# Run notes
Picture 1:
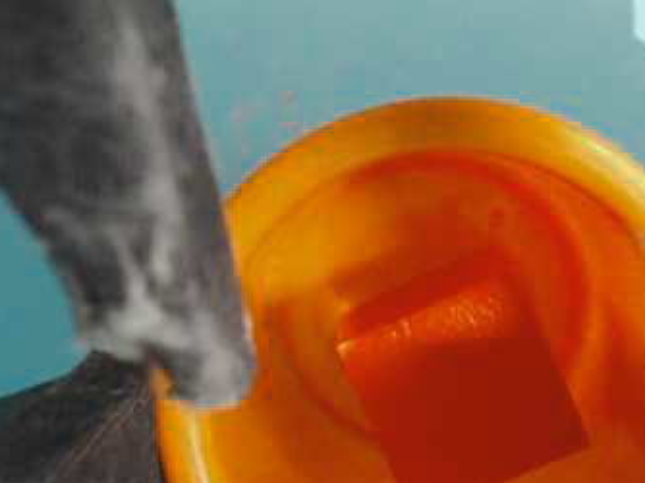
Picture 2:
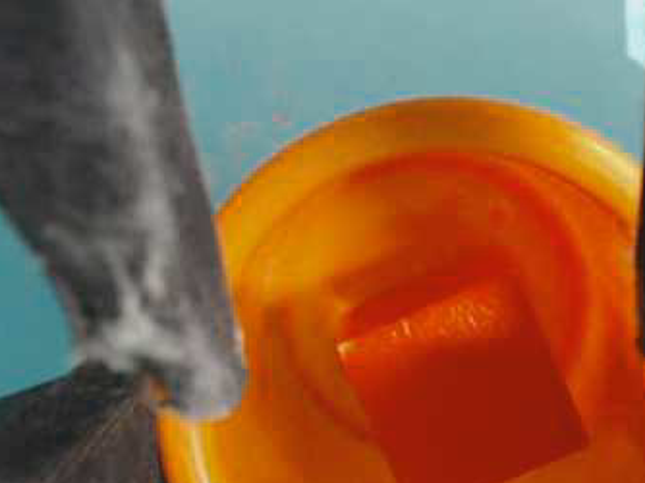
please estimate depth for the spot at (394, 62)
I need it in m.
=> Around 0.267 metres.
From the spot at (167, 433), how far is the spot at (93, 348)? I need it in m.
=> Somewhere around 0.039 metres.
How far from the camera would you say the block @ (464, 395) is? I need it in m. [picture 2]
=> Close to 0.112 metres.
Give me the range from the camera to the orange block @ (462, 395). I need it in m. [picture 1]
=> I'd estimate 0.113 metres.
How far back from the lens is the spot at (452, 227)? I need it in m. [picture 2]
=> Close to 0.123 metres.
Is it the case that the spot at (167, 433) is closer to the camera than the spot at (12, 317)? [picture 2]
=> Yep
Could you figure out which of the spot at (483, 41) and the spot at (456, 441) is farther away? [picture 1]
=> The spot at (483, 41) is further.
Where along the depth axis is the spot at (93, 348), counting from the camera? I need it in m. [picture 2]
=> The spot at (93, 348) sits about 0.082 metres away.
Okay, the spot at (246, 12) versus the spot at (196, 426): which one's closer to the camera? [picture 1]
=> The spot at (196, 426), by the look of it.
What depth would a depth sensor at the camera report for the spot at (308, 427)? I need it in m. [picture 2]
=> The camera is 0.128 metres from the spot at (308, 427).
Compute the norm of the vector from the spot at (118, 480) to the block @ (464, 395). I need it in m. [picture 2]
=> Roughly 0.036 metres.
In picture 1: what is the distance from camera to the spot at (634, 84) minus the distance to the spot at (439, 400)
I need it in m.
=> 0.147 metres behind.
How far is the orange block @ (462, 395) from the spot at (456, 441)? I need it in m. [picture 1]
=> ~0.004 metres
